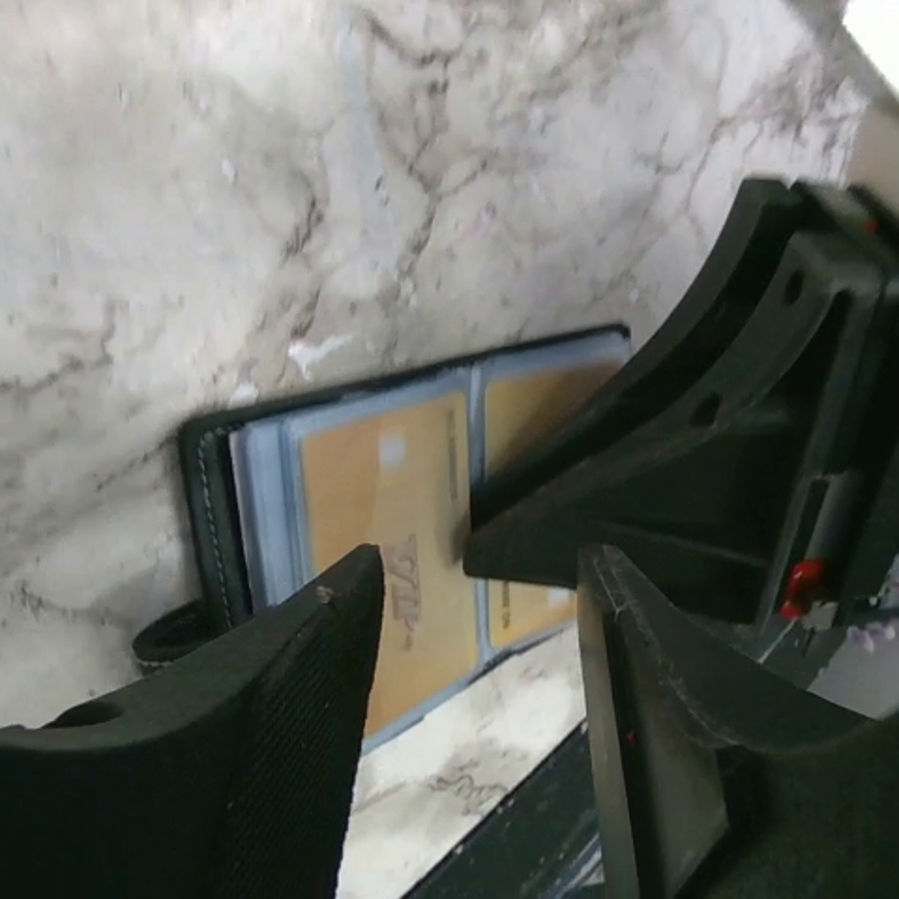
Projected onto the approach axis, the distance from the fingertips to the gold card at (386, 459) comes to 0.05 m.
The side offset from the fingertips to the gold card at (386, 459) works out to 0.03 m left.
